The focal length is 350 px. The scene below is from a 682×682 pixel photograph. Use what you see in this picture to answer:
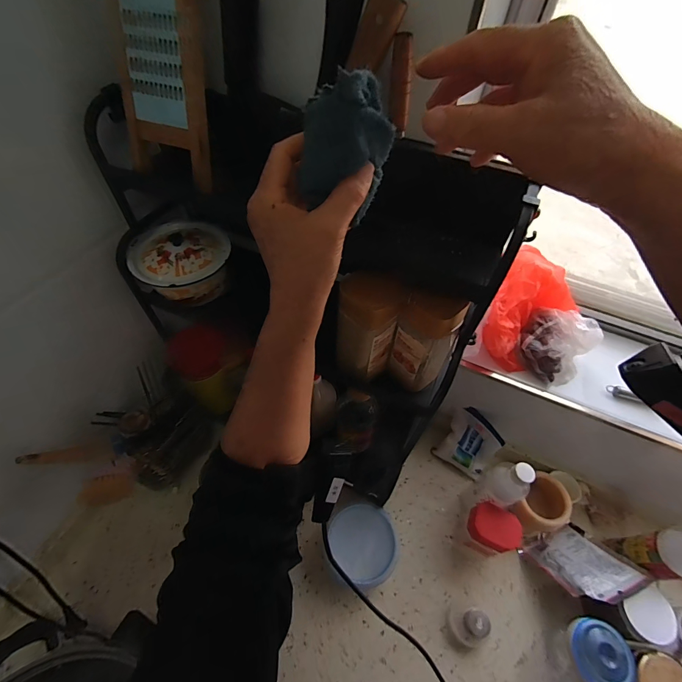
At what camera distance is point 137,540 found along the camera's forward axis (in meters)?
0.67

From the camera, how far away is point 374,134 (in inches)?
9.26

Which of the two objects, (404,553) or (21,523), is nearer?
(21,523)

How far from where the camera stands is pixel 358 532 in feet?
2.11

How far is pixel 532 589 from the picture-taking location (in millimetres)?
646

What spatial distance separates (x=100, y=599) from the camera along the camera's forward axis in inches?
23.94

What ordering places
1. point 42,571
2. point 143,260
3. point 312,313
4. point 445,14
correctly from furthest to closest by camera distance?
1. point 42,571
2. point 143,260
3. point 445,14
4. point 312,313

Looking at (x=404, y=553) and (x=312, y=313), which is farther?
(x=404, y=553)

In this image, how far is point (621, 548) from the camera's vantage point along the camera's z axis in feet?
2.07

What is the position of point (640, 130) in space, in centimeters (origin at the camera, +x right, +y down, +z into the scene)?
(13.7, -9.7, 16.1)

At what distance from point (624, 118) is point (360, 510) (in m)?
0.66

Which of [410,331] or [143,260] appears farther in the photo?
[143,260]

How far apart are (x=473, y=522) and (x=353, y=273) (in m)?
0.49

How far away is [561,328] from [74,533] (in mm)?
937

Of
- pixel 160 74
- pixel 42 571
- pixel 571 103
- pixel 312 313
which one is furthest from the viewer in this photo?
pixel 42 571

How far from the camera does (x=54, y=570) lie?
60.3 centimetres

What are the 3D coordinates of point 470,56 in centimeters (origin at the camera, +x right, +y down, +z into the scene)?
(7.4, -16.3, 20.1)

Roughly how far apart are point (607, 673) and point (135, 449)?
30.63 inches

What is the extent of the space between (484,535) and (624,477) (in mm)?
368

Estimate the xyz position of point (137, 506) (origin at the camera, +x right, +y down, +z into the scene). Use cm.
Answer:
(-39.8, 32.4, 68.8)

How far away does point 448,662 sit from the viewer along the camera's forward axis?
56.1 centimetres

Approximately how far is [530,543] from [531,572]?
51 mm

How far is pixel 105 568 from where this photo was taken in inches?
25.16
